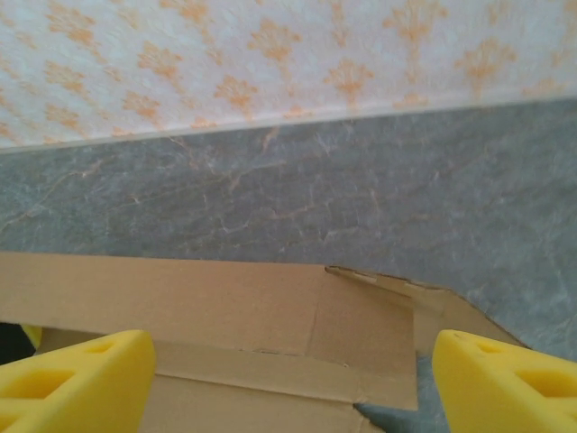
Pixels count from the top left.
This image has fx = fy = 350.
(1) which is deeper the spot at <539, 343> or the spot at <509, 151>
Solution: the spot at <509, 151>
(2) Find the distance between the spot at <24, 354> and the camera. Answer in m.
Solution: around 0.281 m
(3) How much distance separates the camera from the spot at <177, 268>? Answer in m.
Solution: around 0.206 m
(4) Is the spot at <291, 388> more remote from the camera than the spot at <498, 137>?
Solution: nope
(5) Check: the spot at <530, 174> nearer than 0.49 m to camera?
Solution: yep
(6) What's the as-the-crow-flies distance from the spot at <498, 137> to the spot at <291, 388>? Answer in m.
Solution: around 0.324 m
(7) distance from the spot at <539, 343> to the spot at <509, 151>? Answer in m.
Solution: around 0.186 m
